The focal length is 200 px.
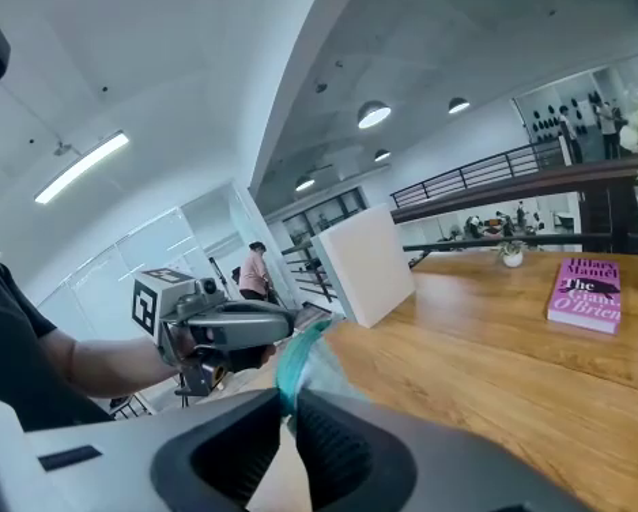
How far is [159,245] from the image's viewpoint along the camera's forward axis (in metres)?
2.409

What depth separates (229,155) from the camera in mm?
2850

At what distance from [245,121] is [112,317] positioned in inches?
124.60

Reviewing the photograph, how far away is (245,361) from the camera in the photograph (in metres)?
0.214

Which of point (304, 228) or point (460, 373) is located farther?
point (304, 228)

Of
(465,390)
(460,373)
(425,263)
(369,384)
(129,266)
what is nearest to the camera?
(465,390)

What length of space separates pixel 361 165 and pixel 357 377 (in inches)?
229.88

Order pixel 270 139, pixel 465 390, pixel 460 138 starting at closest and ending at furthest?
pixel 465 390
pixel 270 139
pixel 460 138

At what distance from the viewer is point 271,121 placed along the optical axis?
1.666 m

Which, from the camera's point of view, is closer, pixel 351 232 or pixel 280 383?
pixel 280 383

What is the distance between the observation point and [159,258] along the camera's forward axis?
2.396 metres

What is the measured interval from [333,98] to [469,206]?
3331mm

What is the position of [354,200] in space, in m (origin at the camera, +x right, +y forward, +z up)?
(1.058, 6.141, 1.642)

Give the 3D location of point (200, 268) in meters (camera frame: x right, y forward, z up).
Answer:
(-1.688, 2.654, -0.151)

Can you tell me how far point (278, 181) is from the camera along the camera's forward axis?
189.08 inches

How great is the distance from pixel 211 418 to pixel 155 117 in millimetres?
3006

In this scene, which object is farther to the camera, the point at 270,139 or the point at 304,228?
the point at 304,228

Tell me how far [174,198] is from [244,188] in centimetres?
102.5

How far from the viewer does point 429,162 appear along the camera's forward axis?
525.4cm

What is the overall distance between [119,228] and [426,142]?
22.303 ft

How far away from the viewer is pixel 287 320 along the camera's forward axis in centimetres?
18.1

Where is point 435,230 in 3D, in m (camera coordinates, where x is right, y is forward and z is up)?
(3.069, 5.179, 0.713)

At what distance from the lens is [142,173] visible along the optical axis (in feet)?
7.530
